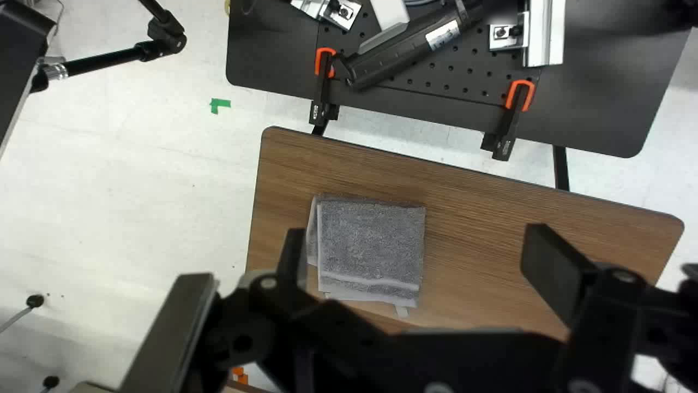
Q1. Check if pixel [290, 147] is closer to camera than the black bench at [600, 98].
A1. nope

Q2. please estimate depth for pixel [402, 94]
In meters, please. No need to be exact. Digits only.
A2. 0.57

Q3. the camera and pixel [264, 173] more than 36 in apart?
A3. nope

